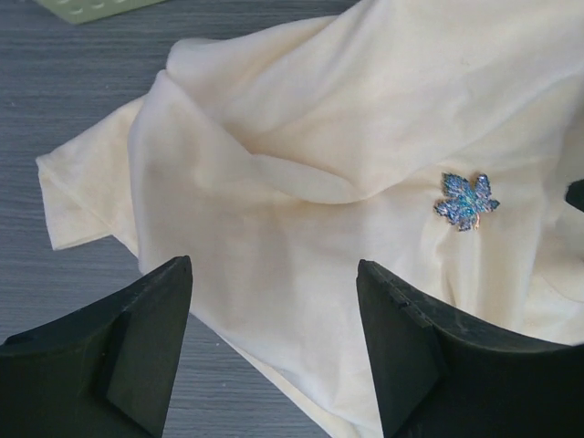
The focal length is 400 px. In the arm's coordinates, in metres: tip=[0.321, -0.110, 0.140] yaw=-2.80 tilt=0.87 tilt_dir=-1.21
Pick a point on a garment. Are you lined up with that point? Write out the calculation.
Garment: at (297, 168)
Going straight down, the gripper lands at: (275, 253)
Error right in the picture ~ 0.012 m
Error up in the picture ~ 0.046 m
Picture right, in the arm's axes = (cos(yaw), sin(yaw)) = (cos(-2.80), sin(-2.80)) = (-0.942, -0.335)
Picture up, in the arm's axes = (-sin(yaw), cos(yaw)) = (0.335, -0.942)
Move = error right * picture right + error up * picture up = 0.012 * (-0.942, -0.335) + 0.046 * (0.335, -0.942) = (0.004, -0.047) m
New position = tip + move = (0.321, -0.110) + (0.004, -0.047) = (0.325, -0.157) m
Length of the move = sqrt(0.004**2 + (-0.047)**2) = 0.047 m
Lined up (within 0.02 m)? 0.047 >= 0.02, so no
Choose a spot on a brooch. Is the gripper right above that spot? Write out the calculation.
Brooch: at (469, 201)
Going straight down, the gripper lands at: (275, 253)
Error right in the picture ~ 0.126 m
Error up in the picture ~ 0.031 m
Picture right, in the arm's axes = (cos(yaw), sin(yaw)) = (cos(-2.80), sin(-2.80)) = (-0.942, -0.335)
Picture up, in the arm's axes = (-sin(yaw), cos(yaw)) = (0.335, -0.942)
Move = error right * picture right + error up * picture up = 0.126 * (-0.942, -0.335) + 0.031 * (0.335, -0.942) = (-0.108, -0.071) m
New position = tip + move = (0.321, -0.110) + (-0.108, -0.071) = (0.213, -0.181) m
Length of the move = sqrt((-0.108)**2 + (-0.071)**2) = 0.129 m
Lined up (within 0.02 m)? 0.129 >= 0.02, so no
